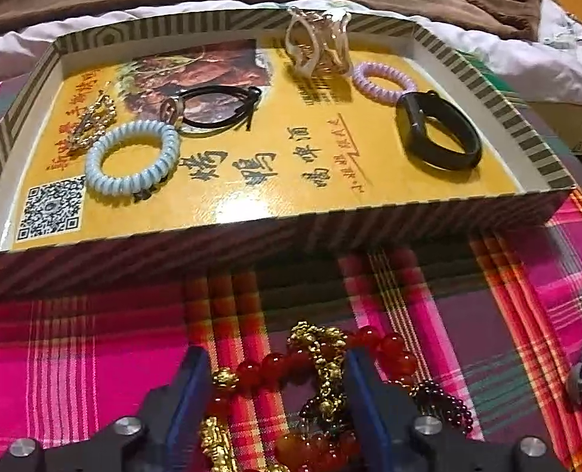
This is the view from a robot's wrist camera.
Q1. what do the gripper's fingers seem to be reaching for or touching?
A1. they're at a bunch of beaded jewelry with red beads and gold-coloured pieces, though it's not clear if they've gripped it yet.

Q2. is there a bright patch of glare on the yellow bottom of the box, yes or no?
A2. yes

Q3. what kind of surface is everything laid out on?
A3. it's all on a colourful plaid cloth with a lot of bright pink in it.

Q4. Quick one: point (485, 154) nearer the lens than point (294, 297)? (Y/N)
A4. N

